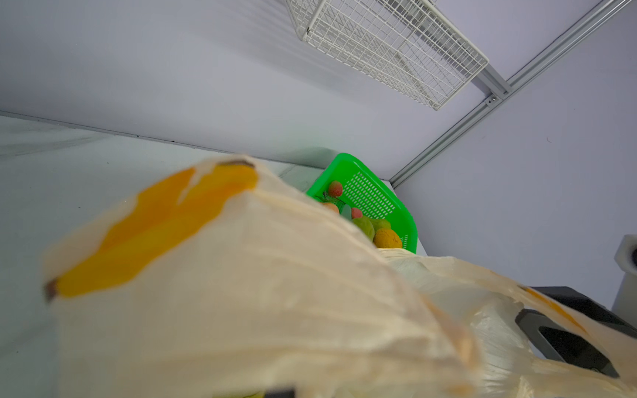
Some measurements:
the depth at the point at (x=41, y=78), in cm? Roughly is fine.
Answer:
roughly 32 centimetres
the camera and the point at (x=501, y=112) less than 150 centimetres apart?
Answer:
yes
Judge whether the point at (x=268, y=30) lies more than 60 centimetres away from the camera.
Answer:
no
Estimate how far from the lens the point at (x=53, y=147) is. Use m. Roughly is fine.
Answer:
roughly 0.34 metres
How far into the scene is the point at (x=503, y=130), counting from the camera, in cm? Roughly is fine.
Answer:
roughly 73 centimetres
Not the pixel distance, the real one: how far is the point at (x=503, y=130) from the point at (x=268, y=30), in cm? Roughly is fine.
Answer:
roughly 68 centimetres
